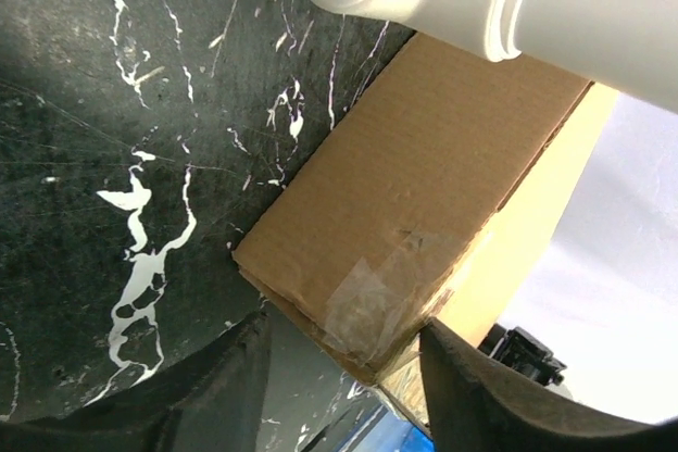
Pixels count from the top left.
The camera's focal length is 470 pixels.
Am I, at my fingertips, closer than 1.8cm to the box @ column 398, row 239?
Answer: Nope
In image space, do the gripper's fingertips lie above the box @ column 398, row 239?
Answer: Nope
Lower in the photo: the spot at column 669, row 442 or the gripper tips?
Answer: The spot at column 669, row 442
